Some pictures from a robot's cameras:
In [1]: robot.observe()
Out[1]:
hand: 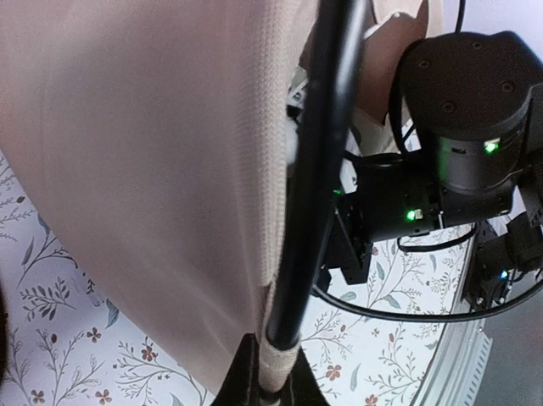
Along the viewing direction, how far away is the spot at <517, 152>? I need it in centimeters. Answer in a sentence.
The estimated depth of the spot at <517, 152> from the camera is 8.6 cm.

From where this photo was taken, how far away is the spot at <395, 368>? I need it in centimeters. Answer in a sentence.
The spot at <395, 368> has a depth from the camera of 27.1 cm.

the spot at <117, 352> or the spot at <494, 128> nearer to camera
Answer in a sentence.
In this photo, of the spot at <117, 352> and the spot at <494, 128>, the one closer to the camera is the spot at <494, 128>.

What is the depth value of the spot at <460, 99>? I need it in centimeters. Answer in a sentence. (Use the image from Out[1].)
The estimated depth of the spot at <460, 99> from the camera is 8.8 cm.

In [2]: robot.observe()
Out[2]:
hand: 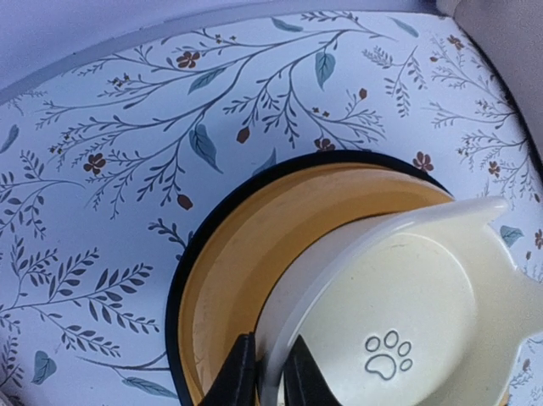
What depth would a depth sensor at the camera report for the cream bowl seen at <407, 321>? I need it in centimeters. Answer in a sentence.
From the lens, the cream bowl seen at <407, 321> is about 10.7 cm away.

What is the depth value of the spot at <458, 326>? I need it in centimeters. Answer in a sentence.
The camera sees the spot at <458, 326> at a depth of 11.2 cm.

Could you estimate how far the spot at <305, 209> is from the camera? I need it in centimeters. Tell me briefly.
The scene depth at the spot at <305, 209> is 11.9 cm.

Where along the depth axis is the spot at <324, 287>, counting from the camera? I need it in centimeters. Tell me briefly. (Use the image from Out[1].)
The spot at <324, 287> sits 19.4 cm from the camera.

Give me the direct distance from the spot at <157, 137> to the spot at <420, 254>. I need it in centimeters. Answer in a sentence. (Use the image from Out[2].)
As the crow flies, the spot at <157, 137> to the spot at <420, 254> is 15.6 cm.

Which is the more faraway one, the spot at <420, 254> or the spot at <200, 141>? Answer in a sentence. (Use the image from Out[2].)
Checking the spot at <420, 254> against the spot at <200, 141>, the farther from the camera turns out to be the spot at <200, 141>.

